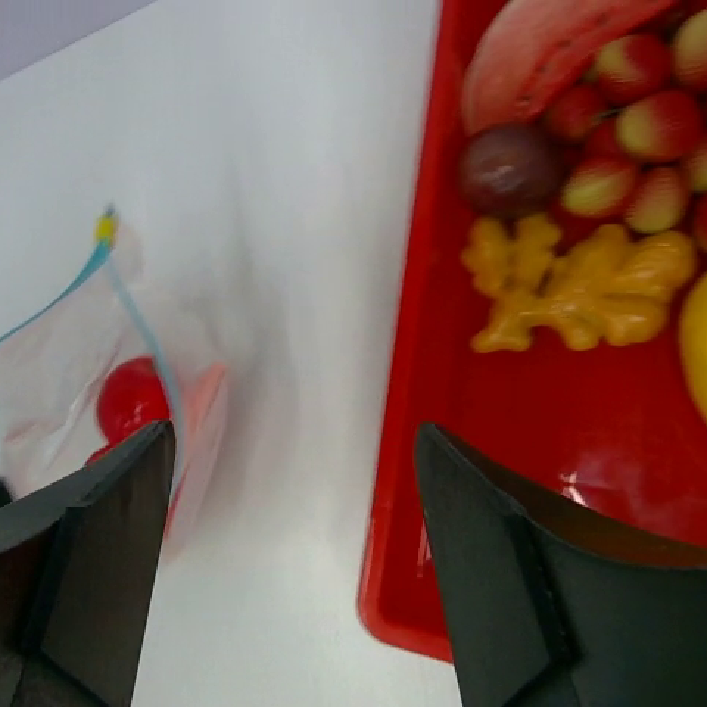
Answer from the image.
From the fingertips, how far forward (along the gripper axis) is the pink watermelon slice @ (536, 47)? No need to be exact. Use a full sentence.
For the fingertips to be even with the pink watermelon slice @ (536, 47), the arm must advance 29 cm.
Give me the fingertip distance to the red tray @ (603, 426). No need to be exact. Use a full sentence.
Measured at the fingertips, my distance to the red tray @ (603, 426) is 28 cm.
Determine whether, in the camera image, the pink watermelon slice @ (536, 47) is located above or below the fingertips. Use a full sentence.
In the camera image, the pink watermelon slice @ (536, 47) is above the fingertips.
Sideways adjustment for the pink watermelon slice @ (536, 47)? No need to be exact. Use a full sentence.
Laterally, the pink watermelon slice @ (536, 47) lies away from the gripper tips by 15 cm to the right.
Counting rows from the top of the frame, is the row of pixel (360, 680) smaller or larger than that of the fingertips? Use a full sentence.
The row number is larger for pixel (360, 680).
